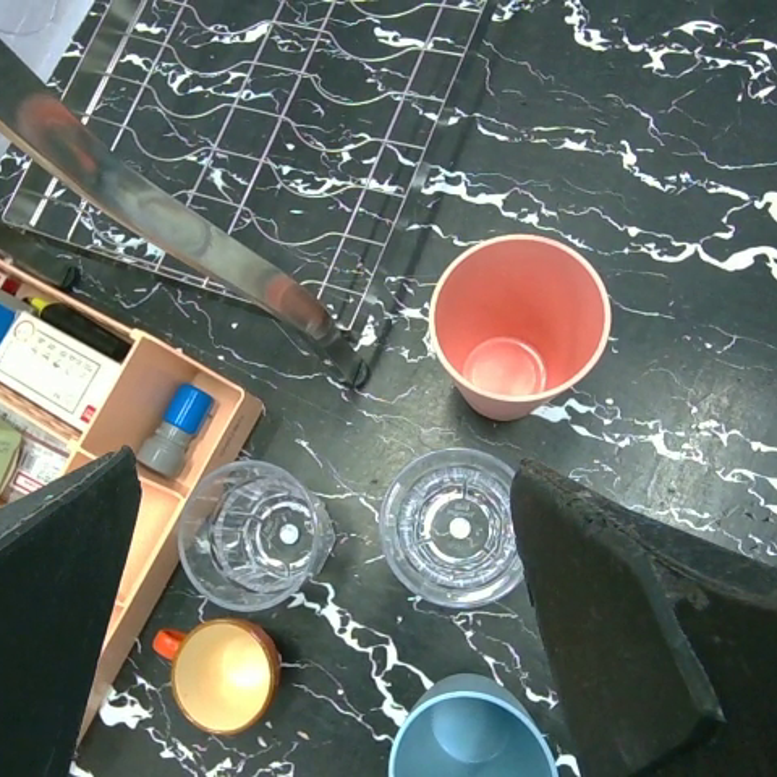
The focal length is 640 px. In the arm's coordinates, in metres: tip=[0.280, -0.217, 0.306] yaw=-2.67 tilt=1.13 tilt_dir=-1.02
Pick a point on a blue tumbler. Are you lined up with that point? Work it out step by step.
Blue tumbler: pixel (467, 729)
Where the gripper would land if it went straight down: (402, 526)
Gap right in the image ≈ 0.036 m
Gap up in the image ≈ -0.121 m
Image right, in the arm's axes = (cos(yaw), sin(yaw)) = (cos(-2.67), sin(-2.67)) = (-0.891, -0.454)
Image up, in the arm's axes = (-sin(yaw), cos(yaw)) = (0.454, -0.891)
Move = gap right × image right + gap up × image up = 0.036 × (-0.891, -0.454) + (-0.121) × (0.454, -0.891) = (-0.087, 0.091) m
Goal = tip + move = (0.280, -0.217) + (-0.087, 0.091) = (0.193, -0.126) m
Length of the move = √((-0.087)² + 0.091²) = 0.126 m
Lined up (within 0.02 m)? 0.126 ≥ 0.02, so no
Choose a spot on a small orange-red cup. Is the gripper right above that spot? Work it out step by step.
Small orange-red cup: pixel (522, 306)
Where the gripper would land if it went straight down: (402, 526)
Gap right in the image ≈ 0.079 m
Gap up in the image ≈ 0.130 m
Image right, in the arm's axes = (cos(yaw), sin(yaw)) = (cos(-2.67), sin(-2.67)) = (-0.891, -0.454)
Image up, in the arm's axes = (-sin(yaw), cos(yaw)) = (0.454, -0.891)
Move = gap right × image right + gap up × image up = 0.079 × (-0.891, -0.454) + 0.130 × (0.454, -0.891) = (-0.011, -0.152) m
Goal = tip + move = (0.280, -0.217) + (-0.011, -0.152) = (0.269, -0.369) m
Length of the move = √((-0.011)² + (-0.152)²) = 0.152 m
Lined up (within 0.02 m)? 0.152 ≥ 0.02, so no
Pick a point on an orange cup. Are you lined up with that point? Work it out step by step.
Orange cup: pixel (227, 664)
Where the gripper would land if it went straight down: (402, 526)
Gap right in the image ≈ -0.106 m
Gap up in the image ≈ -0.082 m
Image right, in the arm's axes = (cos(yaw), sin(yaw)) = (cos(-2.67), sin(-2.67)) = (-0.891, -0.454)
Image up, in the arm's axes = (-sin(yaw), cos(yaw)) = (0.454, -0.891)
Move = gap right × image right + gap up × image up = -0.106 × (-0.891, -0.454) + (-0.082) × (0.454, -0.891) = (0.057, 0.121) m
Goal = tip + move = (0.280, -0.217) + (0.057, 0.121) = (0.337, -0.096) m
Length of the move = √(0.057² + 0.121²) = 0.134 m
Lined up (within 0.02 m)? 0.134 ≥ 0.02, so no
